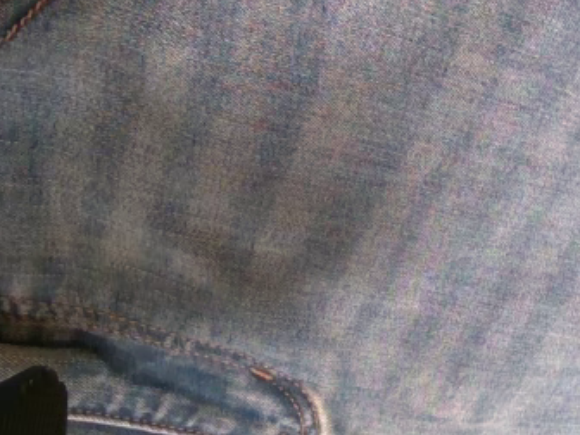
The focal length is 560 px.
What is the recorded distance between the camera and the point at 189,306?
17.2 cm

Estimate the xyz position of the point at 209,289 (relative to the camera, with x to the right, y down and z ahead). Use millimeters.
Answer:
(-24, 21, 171)

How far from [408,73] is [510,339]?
0.330ft

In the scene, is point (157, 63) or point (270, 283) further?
point (270, 283)

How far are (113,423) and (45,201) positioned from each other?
0.248 feet

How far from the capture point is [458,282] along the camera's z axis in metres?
0.179

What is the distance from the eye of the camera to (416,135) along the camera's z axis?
159mm

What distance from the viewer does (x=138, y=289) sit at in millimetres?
168

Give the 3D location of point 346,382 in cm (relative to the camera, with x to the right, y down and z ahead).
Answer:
(1.9, 5.5, 18.9)

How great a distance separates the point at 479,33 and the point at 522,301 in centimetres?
9.0

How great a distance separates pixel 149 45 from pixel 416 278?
104 millimetres

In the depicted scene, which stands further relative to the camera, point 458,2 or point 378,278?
point 378,278

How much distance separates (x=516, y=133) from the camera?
162mm

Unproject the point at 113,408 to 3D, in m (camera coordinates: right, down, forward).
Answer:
(-0.055, 0.060, 0.181)

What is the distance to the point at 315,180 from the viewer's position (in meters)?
0.161

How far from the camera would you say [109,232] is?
0.161 m

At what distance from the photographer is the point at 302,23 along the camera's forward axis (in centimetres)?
14.4

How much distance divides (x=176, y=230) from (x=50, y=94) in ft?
0.158

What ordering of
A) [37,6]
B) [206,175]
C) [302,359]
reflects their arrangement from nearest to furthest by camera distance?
[37,6]
[206,175]
[302,359]

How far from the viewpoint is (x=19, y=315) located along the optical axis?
0.548ft

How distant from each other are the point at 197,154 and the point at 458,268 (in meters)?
0.089

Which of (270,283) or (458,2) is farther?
(270,283)

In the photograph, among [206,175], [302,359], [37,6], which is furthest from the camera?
[302,359]
